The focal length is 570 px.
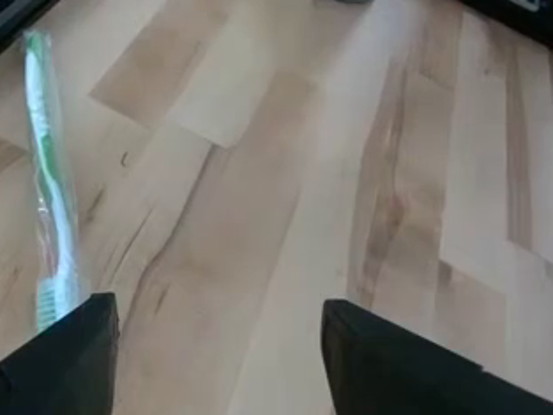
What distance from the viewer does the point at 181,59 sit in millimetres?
356

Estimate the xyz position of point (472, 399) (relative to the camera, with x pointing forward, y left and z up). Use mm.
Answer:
(72, -22, -23)

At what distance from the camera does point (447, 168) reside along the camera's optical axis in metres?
0.41

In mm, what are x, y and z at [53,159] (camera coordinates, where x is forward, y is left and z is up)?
(257, 105, 23)

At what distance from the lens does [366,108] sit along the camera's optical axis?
0.41 meters

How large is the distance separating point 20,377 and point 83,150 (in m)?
0.23

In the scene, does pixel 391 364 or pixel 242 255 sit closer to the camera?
pixel 391 364

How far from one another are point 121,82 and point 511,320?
0.26 m

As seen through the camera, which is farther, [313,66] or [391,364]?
[313,66]

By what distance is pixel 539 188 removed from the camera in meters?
0.44

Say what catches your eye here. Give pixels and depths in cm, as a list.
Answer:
- green toothbrush (52,195): 24.2 cm

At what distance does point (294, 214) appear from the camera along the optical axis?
12.56 inches

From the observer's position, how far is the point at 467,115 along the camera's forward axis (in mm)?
455

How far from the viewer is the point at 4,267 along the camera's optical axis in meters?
0.23

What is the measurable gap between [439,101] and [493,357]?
203mm

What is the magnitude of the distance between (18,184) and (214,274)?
10.2 centimetres

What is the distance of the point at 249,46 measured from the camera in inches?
15.54

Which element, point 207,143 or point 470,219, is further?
point 470,219
